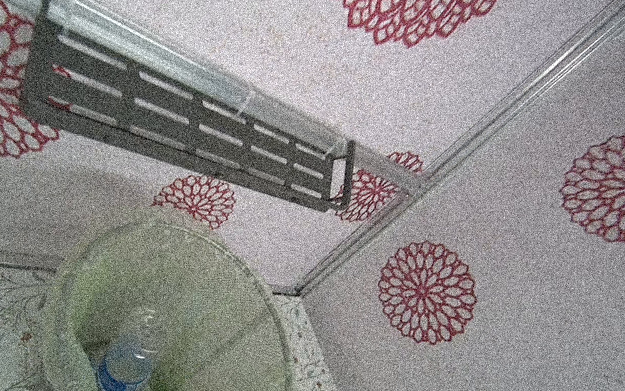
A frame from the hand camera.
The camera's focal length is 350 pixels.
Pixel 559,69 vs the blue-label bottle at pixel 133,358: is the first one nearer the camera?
No.
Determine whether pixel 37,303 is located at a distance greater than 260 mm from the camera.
Yes.
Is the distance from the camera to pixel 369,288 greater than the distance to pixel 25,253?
Yes.
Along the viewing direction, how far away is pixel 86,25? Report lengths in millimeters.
Roughly 339 mm.
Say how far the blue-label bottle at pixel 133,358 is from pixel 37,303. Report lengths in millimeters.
~244 mm
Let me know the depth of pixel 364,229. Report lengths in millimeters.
It's about 935 mm away.
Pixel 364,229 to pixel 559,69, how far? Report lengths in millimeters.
approx 451 mm
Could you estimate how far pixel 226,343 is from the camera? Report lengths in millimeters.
Roughly 463 mm.
